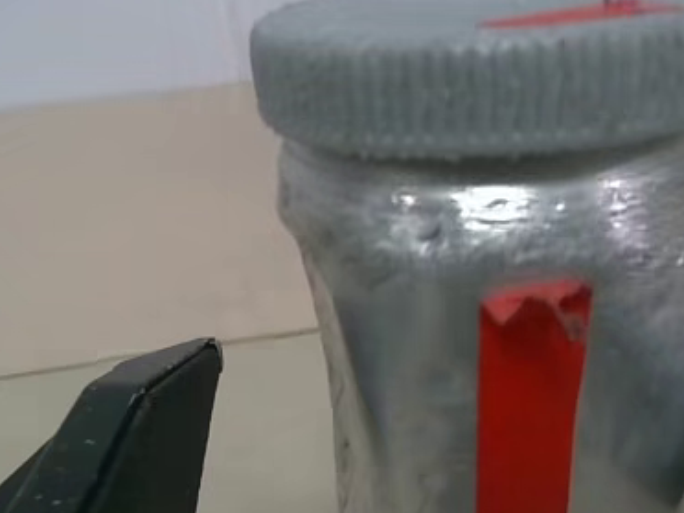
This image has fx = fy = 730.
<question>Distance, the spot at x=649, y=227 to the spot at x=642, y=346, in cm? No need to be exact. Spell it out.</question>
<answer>one centimetre</answer>
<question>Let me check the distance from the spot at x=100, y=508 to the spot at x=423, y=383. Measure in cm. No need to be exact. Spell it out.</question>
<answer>three centimetres</answer>
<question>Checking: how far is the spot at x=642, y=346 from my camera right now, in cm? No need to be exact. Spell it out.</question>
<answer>six centimetres</answer>
